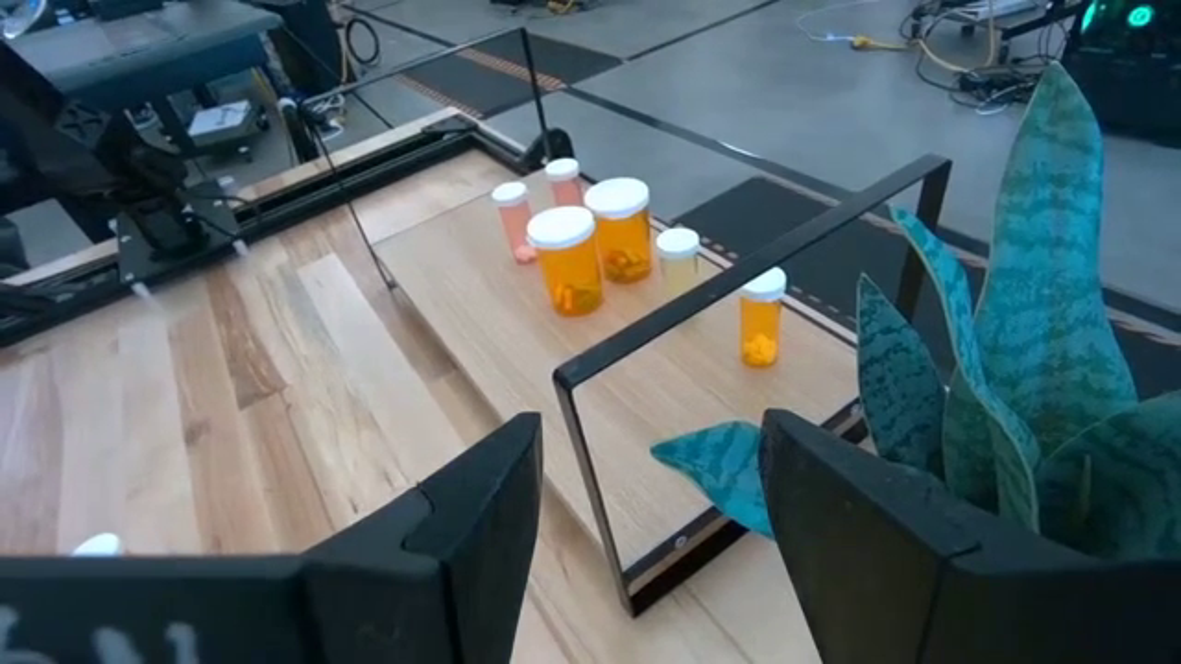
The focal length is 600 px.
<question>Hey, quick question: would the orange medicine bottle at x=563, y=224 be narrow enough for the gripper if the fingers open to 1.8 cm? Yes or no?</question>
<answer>no</answer>
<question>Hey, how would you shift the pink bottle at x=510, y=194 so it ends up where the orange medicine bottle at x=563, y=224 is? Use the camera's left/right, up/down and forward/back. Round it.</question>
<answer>4 cm to the right / 3 cm down / 6 cm back</answer>
